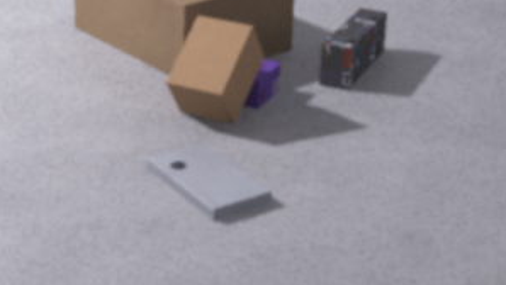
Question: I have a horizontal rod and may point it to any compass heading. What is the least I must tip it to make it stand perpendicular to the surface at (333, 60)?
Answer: 0 degrees

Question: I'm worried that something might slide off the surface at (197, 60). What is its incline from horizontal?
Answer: 36 degrees

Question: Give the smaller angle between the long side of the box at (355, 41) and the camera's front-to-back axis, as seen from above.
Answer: 22 degrees

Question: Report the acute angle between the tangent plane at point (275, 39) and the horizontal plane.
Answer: 90 degrees

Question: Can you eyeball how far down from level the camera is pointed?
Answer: 26 degrees

